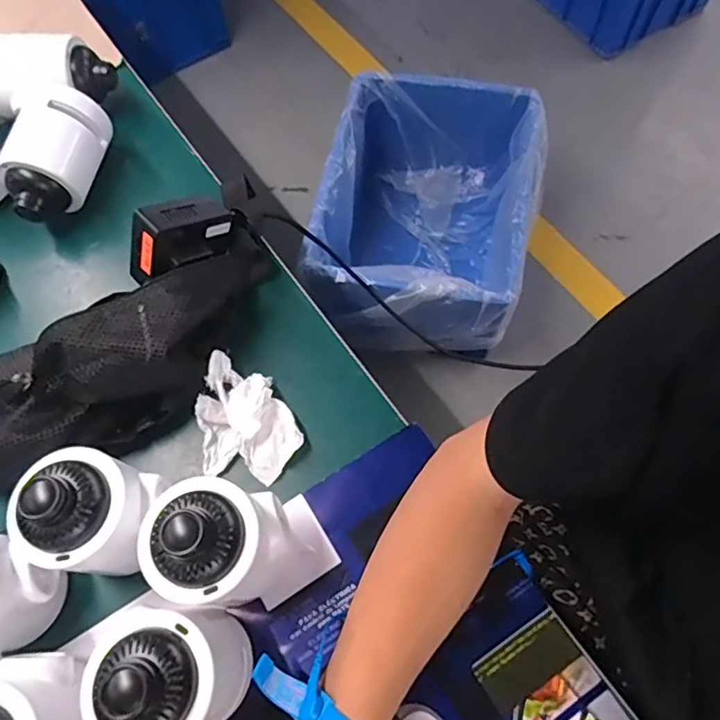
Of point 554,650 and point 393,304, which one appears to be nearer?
point 554,650

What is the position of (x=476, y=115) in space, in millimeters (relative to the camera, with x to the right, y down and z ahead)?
(270, -564, 1272)

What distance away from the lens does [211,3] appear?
4.875 ft

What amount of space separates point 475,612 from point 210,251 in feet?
1.161

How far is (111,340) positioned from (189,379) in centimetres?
6.9

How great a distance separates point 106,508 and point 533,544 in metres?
0.337

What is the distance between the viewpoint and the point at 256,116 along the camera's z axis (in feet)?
5.505

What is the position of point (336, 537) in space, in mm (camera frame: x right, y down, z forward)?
(-18, 138, 429)

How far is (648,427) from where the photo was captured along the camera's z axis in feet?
0.911

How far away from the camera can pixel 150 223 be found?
430mm

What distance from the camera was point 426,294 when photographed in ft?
3.423

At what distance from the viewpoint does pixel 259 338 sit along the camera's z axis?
49.8 cm

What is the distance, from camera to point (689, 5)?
1.336 meters

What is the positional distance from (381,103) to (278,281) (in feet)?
3.075

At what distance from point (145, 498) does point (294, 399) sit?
14.6cm

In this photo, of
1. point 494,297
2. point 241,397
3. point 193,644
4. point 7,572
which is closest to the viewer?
point 193,644

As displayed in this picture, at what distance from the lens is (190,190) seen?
0.566 meters

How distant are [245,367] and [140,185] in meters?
0.238

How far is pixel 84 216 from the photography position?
547mm

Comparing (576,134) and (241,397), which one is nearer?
(241,397)

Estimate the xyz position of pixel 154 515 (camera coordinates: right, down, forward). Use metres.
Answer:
(-0.127, 0.096, 0.341)

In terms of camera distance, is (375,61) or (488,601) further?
(375,61)

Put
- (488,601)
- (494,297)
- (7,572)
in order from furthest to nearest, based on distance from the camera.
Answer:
(494,297) > (488,601) > (7,572)
